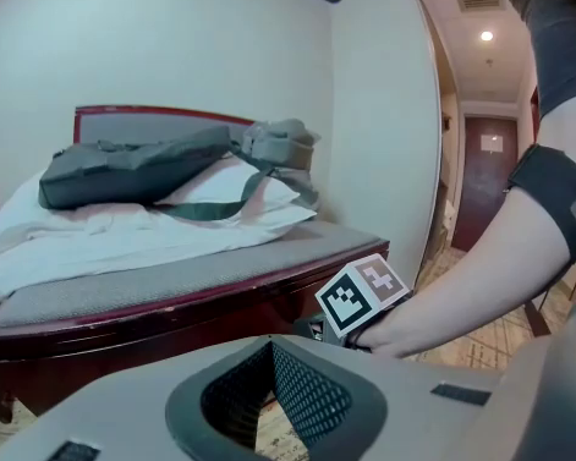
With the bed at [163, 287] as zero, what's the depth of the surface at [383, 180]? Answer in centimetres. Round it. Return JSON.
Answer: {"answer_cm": 80}
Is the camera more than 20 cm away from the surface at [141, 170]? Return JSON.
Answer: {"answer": true}
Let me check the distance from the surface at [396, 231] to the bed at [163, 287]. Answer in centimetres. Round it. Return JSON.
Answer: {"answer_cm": 109}
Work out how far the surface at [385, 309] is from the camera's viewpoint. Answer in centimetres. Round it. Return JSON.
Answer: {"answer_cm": 19}
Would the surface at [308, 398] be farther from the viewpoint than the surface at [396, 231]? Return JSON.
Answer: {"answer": false}
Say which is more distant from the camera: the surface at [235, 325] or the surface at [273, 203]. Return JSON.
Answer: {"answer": "surface at [273, 203]"}
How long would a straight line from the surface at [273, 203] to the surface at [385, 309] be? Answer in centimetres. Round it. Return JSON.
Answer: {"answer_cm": 31}
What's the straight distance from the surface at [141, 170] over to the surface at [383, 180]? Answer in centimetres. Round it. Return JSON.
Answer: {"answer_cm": 110}
